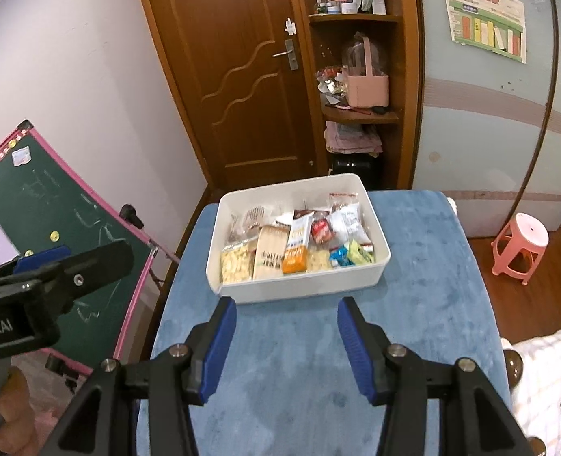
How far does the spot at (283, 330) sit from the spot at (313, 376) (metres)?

0.099 m

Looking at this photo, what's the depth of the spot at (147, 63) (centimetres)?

108.3 cm

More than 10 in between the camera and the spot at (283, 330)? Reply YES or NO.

YES

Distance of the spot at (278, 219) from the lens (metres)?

0.603 m

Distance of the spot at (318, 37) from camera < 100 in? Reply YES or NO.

YES

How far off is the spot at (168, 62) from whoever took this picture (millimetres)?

1212 mm

